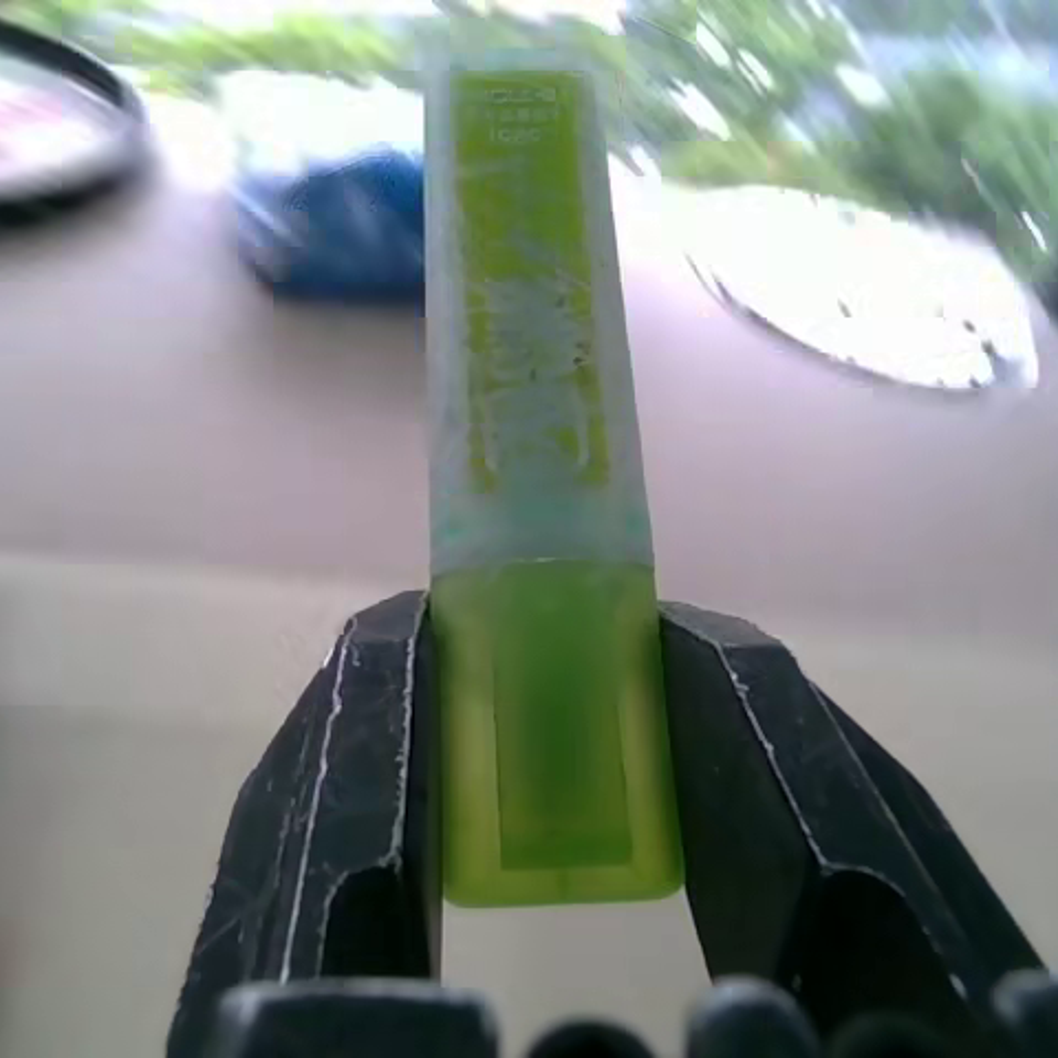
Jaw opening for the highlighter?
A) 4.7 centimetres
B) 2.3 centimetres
B
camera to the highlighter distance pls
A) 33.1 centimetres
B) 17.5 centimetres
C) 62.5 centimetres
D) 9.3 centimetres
D
